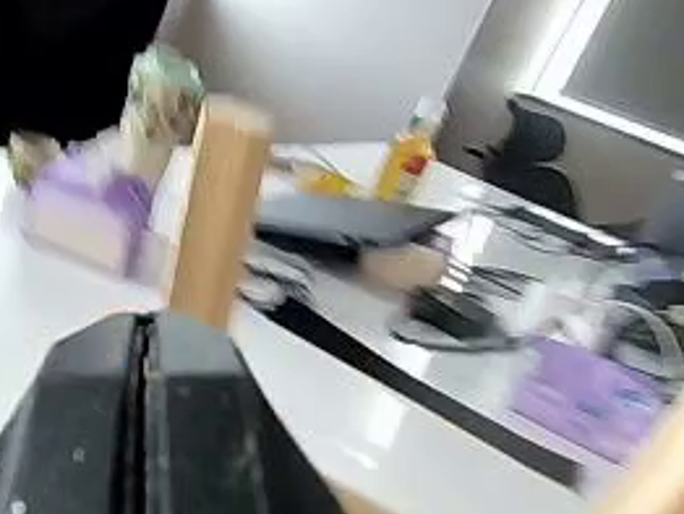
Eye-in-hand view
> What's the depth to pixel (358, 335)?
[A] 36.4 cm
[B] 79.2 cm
B
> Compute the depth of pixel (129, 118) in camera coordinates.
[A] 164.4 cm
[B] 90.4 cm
B
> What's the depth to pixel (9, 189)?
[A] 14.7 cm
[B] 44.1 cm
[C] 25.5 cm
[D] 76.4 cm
D
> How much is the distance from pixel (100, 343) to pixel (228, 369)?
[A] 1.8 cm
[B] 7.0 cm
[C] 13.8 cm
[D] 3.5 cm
A
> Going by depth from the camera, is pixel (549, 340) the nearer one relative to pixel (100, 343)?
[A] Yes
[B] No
B
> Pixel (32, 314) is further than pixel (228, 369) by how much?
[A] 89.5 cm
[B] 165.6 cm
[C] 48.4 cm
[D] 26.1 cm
C
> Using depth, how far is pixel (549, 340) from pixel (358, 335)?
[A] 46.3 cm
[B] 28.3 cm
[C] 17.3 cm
C
